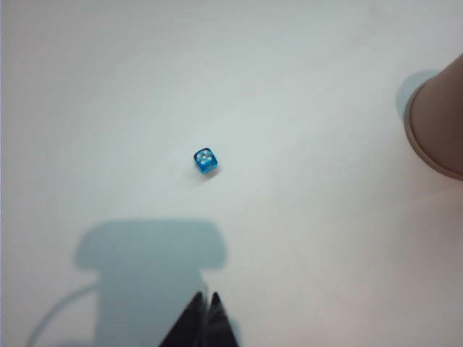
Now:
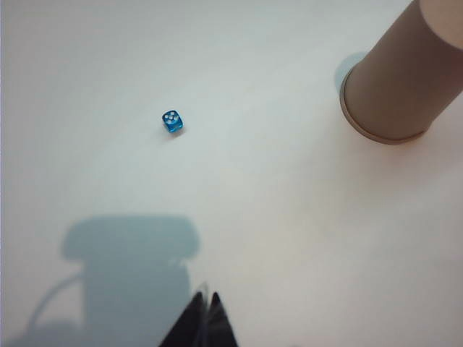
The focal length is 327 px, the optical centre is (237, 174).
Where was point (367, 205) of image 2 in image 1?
[449, 259]
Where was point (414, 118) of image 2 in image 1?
out of view
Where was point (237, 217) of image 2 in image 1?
[286, 276]
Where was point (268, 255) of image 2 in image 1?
[328, 326]
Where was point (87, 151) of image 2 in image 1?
[108, 198]
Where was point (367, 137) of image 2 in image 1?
[441, 173]
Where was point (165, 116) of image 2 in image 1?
[197, 156]
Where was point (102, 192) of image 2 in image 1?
[126, 247]
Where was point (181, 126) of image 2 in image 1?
[215, 166]
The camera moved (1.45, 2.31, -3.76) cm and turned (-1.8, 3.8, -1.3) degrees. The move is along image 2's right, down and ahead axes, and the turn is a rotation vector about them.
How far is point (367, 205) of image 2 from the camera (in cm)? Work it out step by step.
Same point in image 1: (449, 259)
Lens distortion: small
Without the rotation = (449, 259) rotated by (1.8, -3.8, 1.3) degrees = (416, 249)
Shift in x = 416 - 367 = 49 px
Pixels from centre = 416 - 237 = 179 px
Depth = (focal length * move right - pixels from centre * move ahead) / shift = (327 * 1.45 - 179 * (-3.76)) / 49 = (474.15 - (-673.04)) / 49 = 1147.19 / 49 = 23.4 cm
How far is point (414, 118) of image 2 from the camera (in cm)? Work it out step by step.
Same point in image 1: out of view, so can't triangulate
Depth by eye ~ 21.8 cm
